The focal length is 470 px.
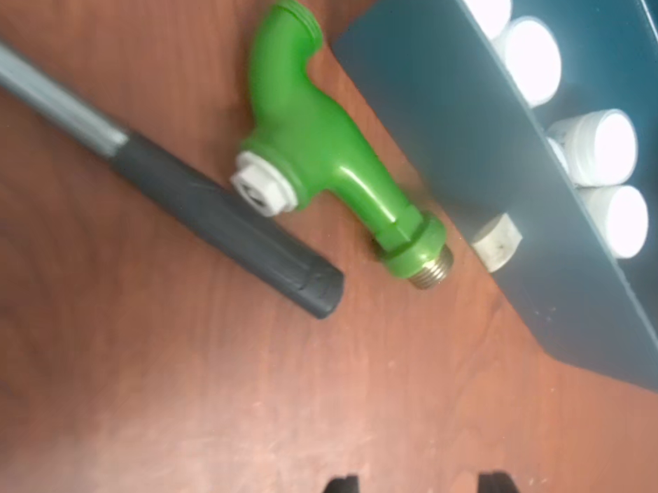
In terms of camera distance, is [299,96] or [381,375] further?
[381,375]

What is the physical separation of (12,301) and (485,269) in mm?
168

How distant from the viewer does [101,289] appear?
0.155 meters

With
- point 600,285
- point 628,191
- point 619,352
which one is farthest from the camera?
point 628,191

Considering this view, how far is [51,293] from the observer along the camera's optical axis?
151 millimetres

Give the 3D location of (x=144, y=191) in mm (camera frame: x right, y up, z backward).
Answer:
(-52, 16, -153)

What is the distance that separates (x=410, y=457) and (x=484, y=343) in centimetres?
5.7

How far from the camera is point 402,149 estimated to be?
0.191 m

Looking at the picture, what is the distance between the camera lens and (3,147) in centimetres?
14.6

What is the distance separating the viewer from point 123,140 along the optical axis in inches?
5.89

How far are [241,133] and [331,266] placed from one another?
0.053 m

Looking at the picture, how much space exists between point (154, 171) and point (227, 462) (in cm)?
9.1

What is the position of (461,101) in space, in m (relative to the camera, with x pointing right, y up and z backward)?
(0.044, 0.044, -0.146)

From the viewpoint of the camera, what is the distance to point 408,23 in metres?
0.141

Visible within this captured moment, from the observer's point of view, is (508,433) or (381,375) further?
(508,433)

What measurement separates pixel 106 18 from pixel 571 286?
0.179 metres

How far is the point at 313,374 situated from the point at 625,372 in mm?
133

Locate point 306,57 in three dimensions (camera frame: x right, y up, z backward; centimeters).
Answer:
(-0.7, 6.2, -16.8)

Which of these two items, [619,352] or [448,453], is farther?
[448,453]

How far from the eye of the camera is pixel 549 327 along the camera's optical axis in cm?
20.6

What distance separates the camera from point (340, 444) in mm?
184

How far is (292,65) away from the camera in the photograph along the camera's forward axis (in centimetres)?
16.1

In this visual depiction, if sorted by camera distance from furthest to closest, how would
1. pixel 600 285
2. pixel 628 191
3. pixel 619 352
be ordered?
pixel 628 191 > pixel 619 352 > pixel 600 285
